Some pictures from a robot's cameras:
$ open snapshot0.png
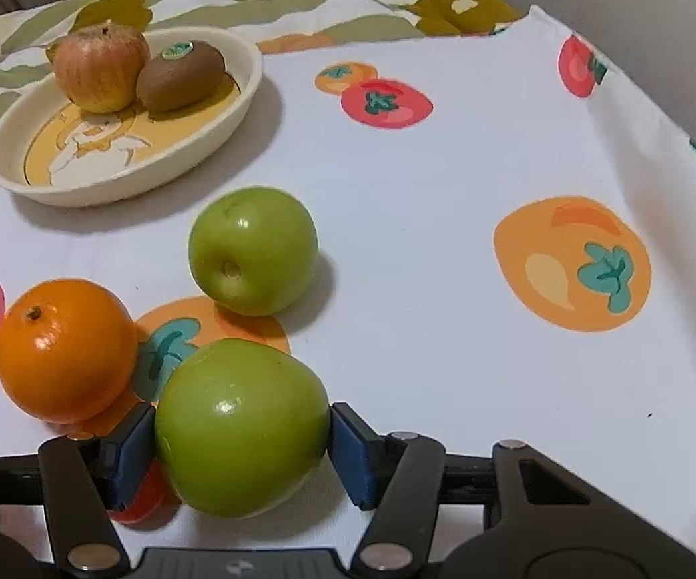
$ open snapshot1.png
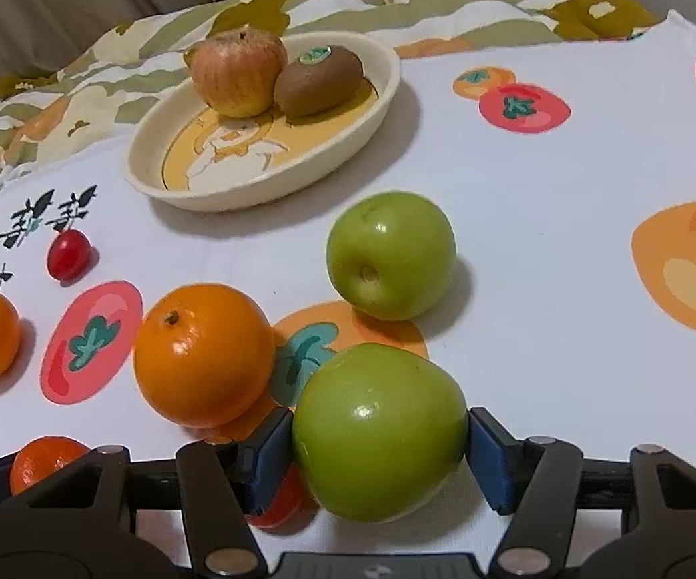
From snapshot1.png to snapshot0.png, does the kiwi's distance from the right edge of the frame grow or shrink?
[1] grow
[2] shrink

1

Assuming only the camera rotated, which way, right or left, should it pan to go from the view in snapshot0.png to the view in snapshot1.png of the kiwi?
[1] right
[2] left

2

